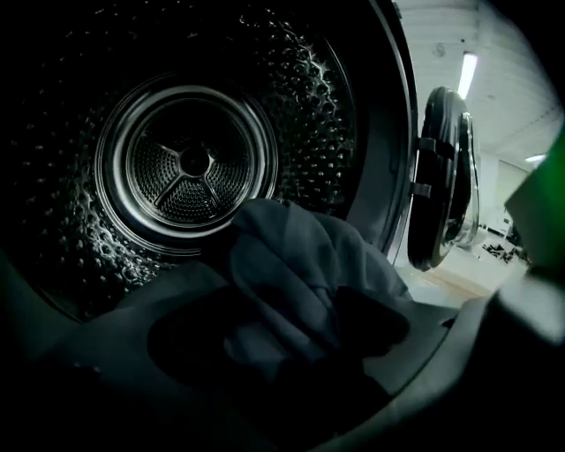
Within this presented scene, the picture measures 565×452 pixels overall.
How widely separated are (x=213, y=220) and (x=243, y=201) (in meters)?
0.13

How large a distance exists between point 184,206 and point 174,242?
120 mm

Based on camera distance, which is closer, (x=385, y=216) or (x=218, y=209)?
(x=385, y=216)

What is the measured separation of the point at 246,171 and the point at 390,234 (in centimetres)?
47.7

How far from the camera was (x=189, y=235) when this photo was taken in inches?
15.00

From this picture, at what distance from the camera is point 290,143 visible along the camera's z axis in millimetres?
405

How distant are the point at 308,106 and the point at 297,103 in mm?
40

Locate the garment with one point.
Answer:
[300, 264]

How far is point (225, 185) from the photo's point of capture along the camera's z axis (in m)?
0.44

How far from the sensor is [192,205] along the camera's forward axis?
38.4cm

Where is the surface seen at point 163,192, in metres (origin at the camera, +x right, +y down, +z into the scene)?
(-0.360, -0.097, 0.316)

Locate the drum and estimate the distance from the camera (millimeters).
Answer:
[191,162], 341 millimeters

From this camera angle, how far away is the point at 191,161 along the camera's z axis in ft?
1.11

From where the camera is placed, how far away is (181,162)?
1.059 ft

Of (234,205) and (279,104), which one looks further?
(234,205)

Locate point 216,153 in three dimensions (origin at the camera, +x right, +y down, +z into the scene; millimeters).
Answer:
(-220, -238, 383)

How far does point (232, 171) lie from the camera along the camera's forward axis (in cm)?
43.9

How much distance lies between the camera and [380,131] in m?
0.15
